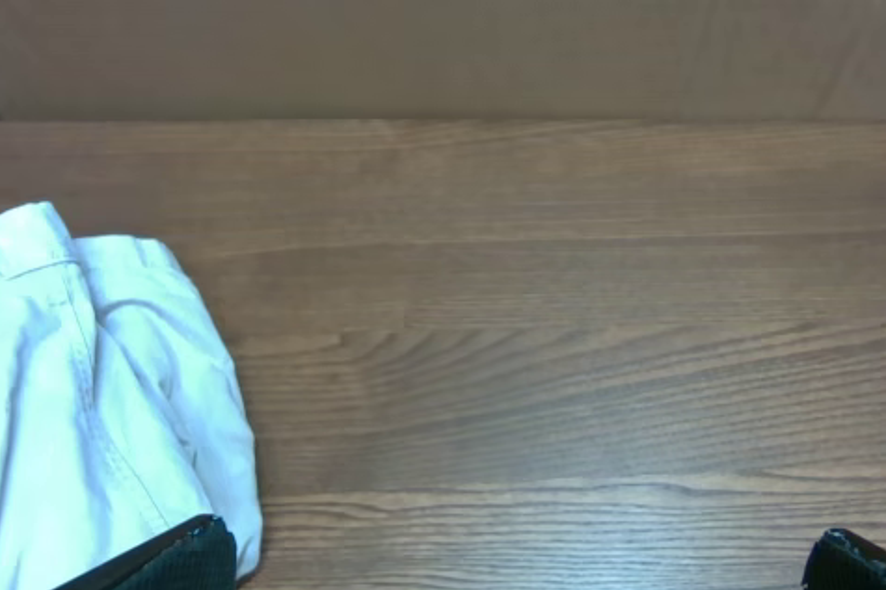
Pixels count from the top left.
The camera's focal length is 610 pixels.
[request] How far in front of the end effector tip, along its axis, is the garment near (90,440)?
[reply] 7.2 inches
[request] The gripper needs to line up with the garment; what side-to-side move does that take?
[reply] left: 8.8 inches
